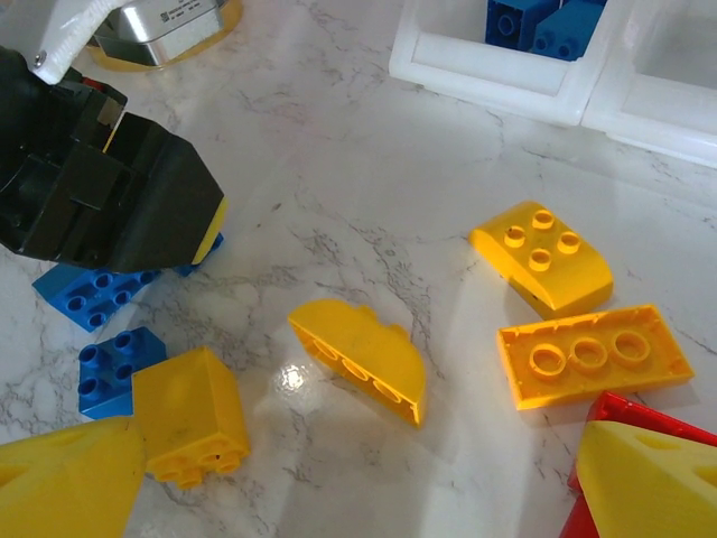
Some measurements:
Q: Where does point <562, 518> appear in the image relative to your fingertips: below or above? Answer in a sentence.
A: Point <562, 518> appears below the fingertips in the image.
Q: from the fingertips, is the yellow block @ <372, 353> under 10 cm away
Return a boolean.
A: True
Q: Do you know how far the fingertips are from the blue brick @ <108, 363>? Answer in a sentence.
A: That's about 15.1 cm.
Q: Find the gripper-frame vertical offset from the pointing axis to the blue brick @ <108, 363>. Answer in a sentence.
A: In the gripper's frame, the vertical correction needed to align with the blue brick @ <108, 363> is 4.6 cm down.
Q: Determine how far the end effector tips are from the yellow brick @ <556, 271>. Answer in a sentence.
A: The fingertips are 13.1 cm from the yellow brick @ <556, 271>.
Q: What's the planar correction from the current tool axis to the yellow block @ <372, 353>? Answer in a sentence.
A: Aligning the claw with the yellow block @ <372, 353> in the tool frame takes 0.4 cm right and 2.5 cm down.
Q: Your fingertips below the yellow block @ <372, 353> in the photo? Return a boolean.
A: True.
